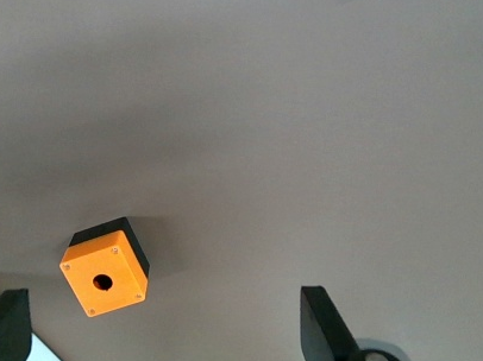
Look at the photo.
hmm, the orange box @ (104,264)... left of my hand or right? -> left
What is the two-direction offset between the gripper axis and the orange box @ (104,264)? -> 0.086 m left, then 0.126 m down
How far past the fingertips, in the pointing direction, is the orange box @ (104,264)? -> 0.326 m
